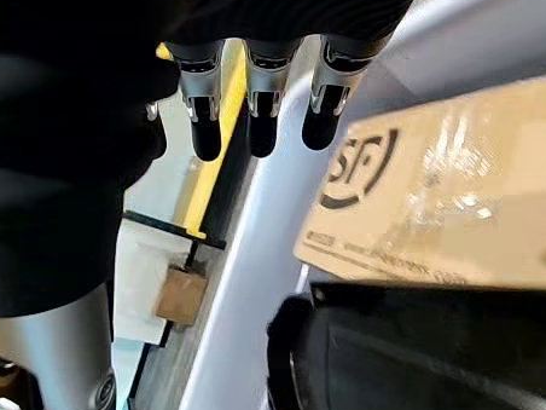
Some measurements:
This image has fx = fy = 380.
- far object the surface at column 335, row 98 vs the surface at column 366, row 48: the surface at column 335, row 98
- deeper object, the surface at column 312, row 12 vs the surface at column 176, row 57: the surface at column 176, row 57
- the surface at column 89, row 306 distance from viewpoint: 69 mm
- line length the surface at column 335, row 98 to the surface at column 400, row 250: 140 mm
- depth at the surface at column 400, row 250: 249 mm
